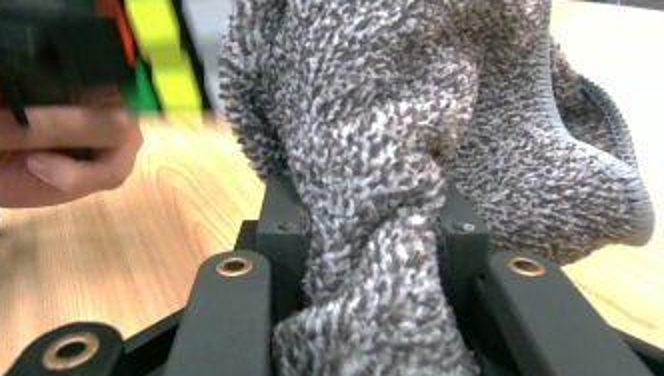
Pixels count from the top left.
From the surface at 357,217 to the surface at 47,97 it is 17 centimetres.
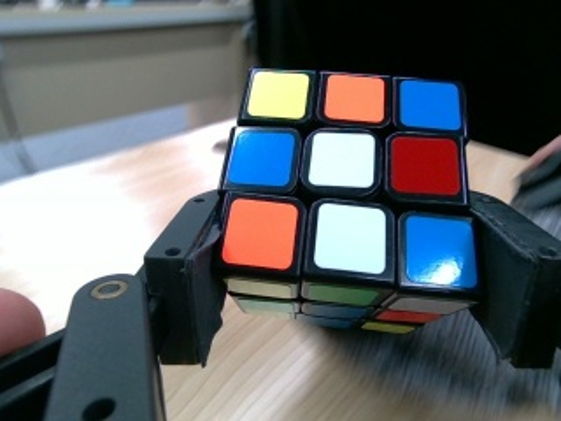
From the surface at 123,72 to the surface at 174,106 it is 26 centimetres.
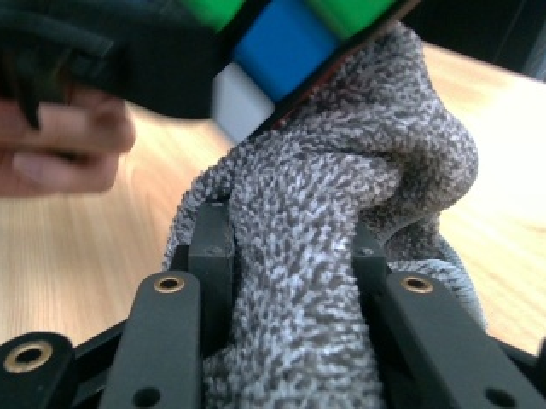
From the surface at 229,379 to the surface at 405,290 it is 4 centimetres.
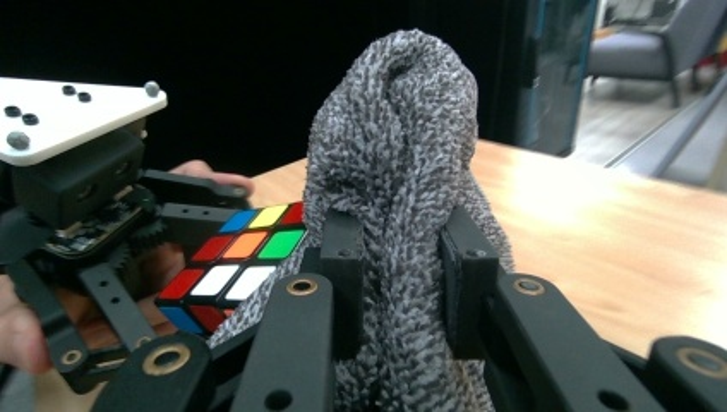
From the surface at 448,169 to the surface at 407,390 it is 5 centimetres.
